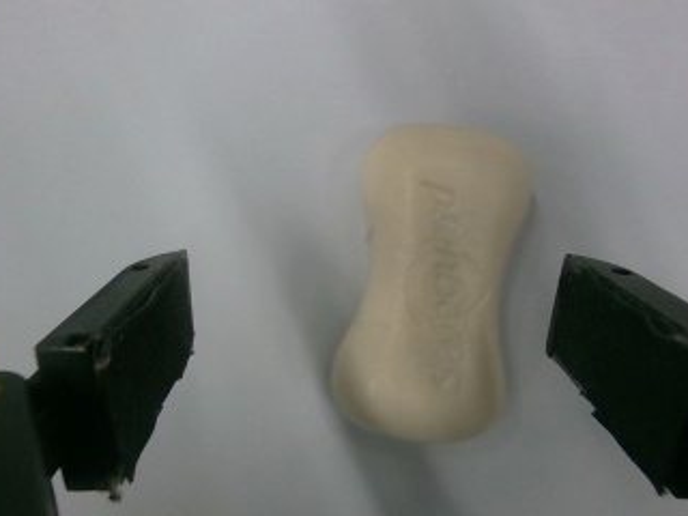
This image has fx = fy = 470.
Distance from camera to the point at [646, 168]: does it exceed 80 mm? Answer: yes
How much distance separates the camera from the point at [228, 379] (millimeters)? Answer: 160 mm
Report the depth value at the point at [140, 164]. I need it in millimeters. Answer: 159 mm
